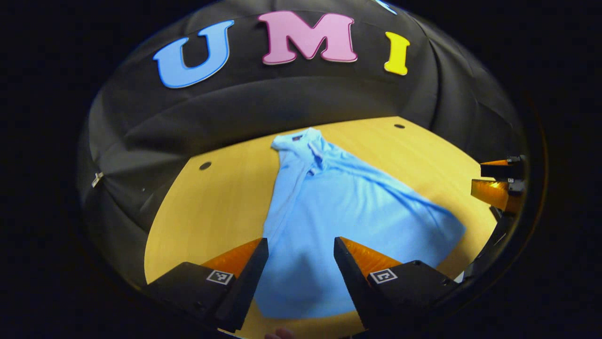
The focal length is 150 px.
Does point column 274, row 127 lie beyond 30 inches of the camera? (yes/no) no
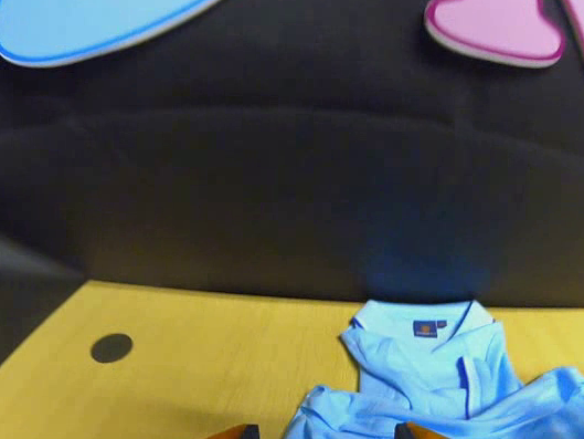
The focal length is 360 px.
Does point column 261, row 247 lie beyond 40 inches of the camera? (yes/no) no
